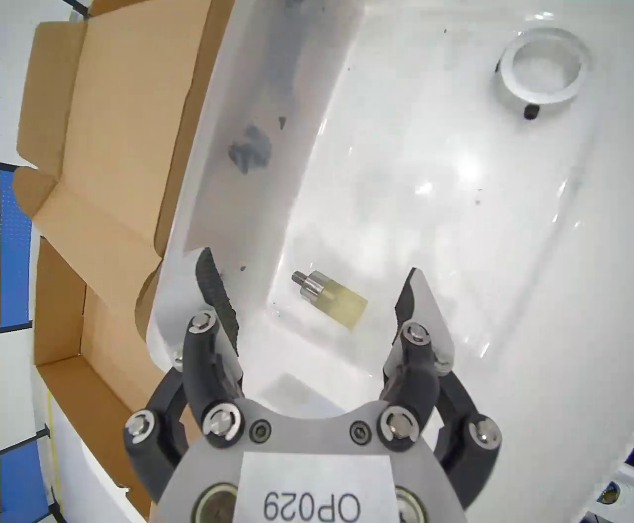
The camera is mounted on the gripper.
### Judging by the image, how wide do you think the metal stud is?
2.5 cm

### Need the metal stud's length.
6.4 cm

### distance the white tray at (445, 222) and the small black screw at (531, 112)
8.0 cm

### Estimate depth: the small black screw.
13.1 cm

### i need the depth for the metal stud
18.3 cm

